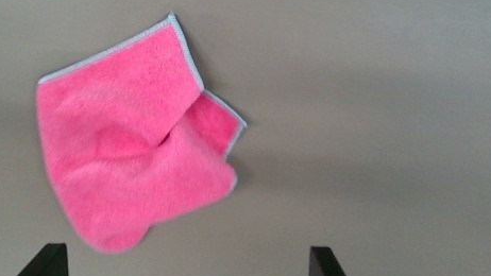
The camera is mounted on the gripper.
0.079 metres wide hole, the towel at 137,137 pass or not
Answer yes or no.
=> No.
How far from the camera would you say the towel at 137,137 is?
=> Its depth is about 38.8 centimetres.
